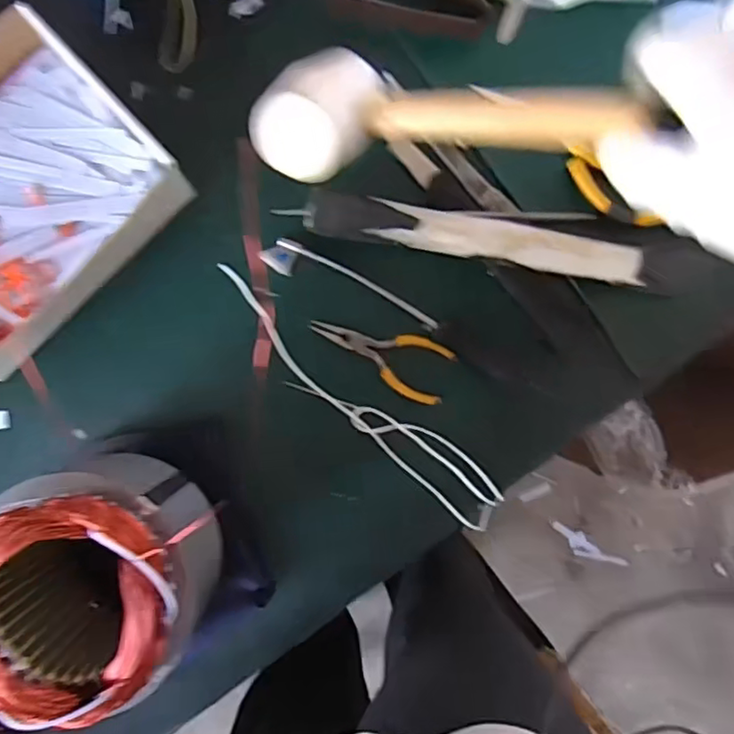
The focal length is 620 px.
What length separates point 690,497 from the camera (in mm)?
1357

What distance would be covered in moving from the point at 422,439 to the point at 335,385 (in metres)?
0.088

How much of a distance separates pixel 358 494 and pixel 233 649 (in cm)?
17.4

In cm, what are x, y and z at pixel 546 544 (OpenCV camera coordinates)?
(36.7, 37.3, 135.0)

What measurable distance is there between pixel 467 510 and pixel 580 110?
352 mm

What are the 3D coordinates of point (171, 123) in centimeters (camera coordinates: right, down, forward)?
(-17.4, -21.5, 54.0)

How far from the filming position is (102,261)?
18.65 inches

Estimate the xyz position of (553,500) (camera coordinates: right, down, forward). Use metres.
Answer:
(0.377, 0.278, 1.333)

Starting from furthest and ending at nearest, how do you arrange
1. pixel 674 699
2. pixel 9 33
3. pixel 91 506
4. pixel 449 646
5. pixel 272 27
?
pixel 674 699 → pixel 449 646 → pixel 272 27 → pixel 9 33 → pixel 91 506

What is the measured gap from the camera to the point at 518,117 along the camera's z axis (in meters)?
0.295

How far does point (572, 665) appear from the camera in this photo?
1.349 m

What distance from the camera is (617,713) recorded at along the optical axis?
1.350 m

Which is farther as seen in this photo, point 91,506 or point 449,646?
point 449,646

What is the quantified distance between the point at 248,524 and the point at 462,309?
0.255m

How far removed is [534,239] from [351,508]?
10.52 inches

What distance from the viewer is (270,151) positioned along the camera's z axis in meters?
0.305

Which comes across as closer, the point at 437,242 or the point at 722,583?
the point at 437,242

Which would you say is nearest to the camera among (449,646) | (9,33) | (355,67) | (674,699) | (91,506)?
(355,67)

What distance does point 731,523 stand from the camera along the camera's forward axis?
138.5cm

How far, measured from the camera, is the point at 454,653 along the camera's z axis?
2.114 feet

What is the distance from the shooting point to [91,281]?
481mm

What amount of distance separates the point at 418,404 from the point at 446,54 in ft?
1.113

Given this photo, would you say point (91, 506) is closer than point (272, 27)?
Yes
